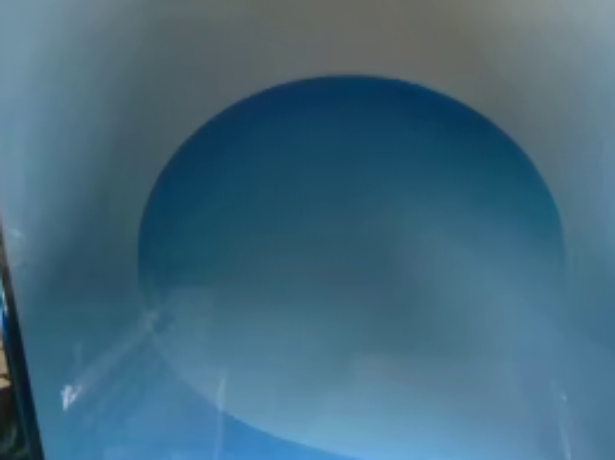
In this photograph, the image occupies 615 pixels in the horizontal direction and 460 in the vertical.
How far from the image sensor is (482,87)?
0.208 feet

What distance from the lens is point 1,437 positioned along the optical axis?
85 mm

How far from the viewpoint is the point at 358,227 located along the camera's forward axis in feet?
0.232

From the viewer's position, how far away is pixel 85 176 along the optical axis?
0.071m

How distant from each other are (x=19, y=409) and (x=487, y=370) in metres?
0.050

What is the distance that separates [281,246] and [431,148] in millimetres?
17

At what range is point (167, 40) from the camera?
64 mm

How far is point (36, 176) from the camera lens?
0.233 ft

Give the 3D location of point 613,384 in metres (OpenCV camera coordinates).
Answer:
(0.032, 0.016, 0.077)

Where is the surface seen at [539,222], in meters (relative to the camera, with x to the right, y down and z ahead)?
(0.022, -0.001, 0.069)

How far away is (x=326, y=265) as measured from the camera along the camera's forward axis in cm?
7.3

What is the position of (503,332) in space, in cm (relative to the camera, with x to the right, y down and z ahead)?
(1.9, 1.0, 7.5)

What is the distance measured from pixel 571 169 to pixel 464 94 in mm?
12

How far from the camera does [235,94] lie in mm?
65

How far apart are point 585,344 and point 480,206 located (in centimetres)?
1.9

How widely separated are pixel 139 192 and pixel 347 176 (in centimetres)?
1.9

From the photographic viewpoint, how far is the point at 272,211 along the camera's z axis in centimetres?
7.0

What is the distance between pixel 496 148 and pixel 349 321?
0.022m
